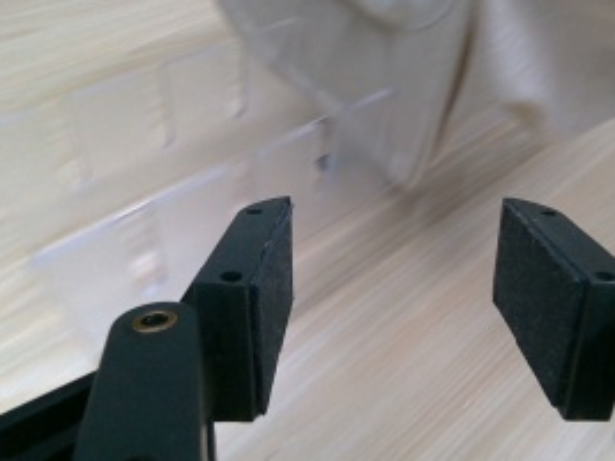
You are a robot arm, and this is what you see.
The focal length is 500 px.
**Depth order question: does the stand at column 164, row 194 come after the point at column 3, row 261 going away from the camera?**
No

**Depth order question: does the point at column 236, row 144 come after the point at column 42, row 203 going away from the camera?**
Yes

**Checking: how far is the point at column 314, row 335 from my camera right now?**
About 8.2 in

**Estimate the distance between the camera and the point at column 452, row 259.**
About 9.2 in

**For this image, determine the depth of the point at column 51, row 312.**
About 8.4 in

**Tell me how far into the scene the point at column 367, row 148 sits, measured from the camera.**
About 8.5 in

